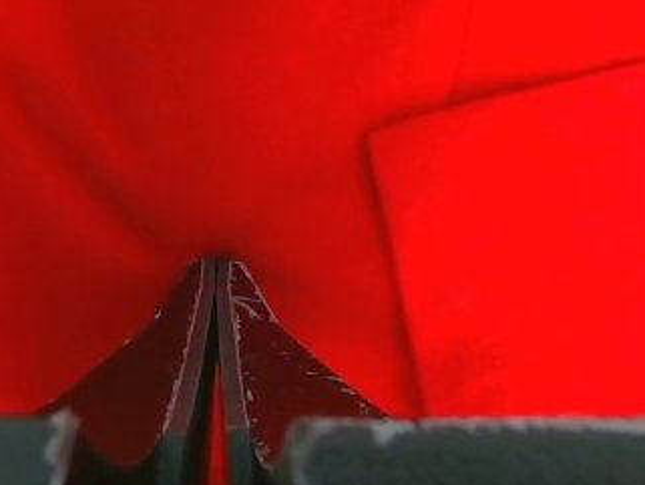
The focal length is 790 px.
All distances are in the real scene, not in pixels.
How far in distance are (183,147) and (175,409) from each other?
64mm

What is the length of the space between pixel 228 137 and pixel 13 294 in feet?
0.156

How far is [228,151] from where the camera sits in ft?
0.430

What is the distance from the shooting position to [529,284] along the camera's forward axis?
0.142 metres

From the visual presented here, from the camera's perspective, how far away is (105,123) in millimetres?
127

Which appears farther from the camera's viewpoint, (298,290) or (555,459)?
(298,290)

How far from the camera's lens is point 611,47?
5.20 inches

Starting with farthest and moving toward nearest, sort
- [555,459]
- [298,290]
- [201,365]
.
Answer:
[298,290] > [201,365] > [555,459]

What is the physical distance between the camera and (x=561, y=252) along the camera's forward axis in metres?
0.141

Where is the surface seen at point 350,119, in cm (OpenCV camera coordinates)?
(0.4, -2.1, 13.2)

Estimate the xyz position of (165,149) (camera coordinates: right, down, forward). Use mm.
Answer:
(-28, -16, 130)

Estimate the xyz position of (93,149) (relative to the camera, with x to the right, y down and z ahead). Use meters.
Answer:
(-0.040, -0.016, 0.128)

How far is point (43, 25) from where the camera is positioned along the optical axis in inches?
4.70

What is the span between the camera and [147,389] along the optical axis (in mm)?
82

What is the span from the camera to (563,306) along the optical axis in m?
0.144

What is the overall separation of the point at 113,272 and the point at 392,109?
5.6 centimetres

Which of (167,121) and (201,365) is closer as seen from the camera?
(201,365)

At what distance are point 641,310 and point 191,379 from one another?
0.301ft

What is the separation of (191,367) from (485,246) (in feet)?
0.221

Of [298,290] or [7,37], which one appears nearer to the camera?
[7,37]

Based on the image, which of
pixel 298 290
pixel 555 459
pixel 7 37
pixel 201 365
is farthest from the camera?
pixel 298 290

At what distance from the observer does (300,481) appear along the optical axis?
30 millimetres
